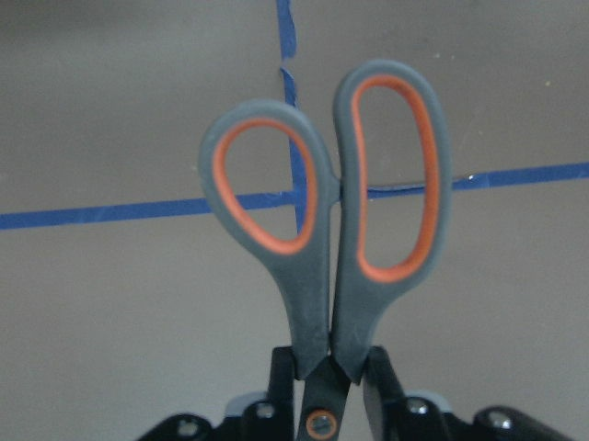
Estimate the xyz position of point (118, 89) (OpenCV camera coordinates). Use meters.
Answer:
(-0.108, -0.080, 0.259)

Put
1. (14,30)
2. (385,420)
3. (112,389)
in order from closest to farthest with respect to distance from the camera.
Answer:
(385,420) < (14,30) < (112,389)

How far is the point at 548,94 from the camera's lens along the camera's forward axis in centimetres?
26.1

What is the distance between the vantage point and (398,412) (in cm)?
11.3

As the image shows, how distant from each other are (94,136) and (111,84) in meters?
0.03

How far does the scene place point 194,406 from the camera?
0.943 feet

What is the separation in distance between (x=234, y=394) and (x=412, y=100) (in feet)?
0.72

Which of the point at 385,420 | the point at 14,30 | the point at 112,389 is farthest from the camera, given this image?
the point at 112,389

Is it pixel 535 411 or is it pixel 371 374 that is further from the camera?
pixel 535 411

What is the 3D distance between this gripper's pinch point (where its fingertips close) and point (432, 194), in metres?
0.13

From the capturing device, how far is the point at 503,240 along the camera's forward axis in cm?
27.3

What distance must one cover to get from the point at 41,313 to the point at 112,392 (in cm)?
7.0

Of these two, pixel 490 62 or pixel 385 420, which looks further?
pixel 490 62

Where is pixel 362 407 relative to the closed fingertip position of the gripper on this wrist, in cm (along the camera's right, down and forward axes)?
(3.3, 6.9, 13.0)

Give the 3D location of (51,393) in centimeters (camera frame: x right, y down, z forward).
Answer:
(-16.3, 11.5, 28.5)

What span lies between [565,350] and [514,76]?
0.18m

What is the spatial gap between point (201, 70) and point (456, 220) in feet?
0.60

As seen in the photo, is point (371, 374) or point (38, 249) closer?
point (371, 374)

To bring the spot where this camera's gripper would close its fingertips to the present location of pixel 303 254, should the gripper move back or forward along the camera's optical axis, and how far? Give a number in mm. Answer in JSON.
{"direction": "back", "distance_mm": 22}

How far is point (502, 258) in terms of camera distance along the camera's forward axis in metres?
0.28

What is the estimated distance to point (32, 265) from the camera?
27.3cm

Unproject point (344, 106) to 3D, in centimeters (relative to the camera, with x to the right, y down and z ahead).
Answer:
(2.4, -5.7, 20.9)

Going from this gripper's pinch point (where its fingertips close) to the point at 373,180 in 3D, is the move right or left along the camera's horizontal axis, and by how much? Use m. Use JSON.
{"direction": "right", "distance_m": 0.036}

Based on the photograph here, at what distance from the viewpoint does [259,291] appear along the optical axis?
27.6 cm

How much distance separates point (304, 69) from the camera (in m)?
0.26

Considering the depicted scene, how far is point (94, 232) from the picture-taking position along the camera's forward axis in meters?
0.27

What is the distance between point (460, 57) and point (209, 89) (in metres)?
0.15
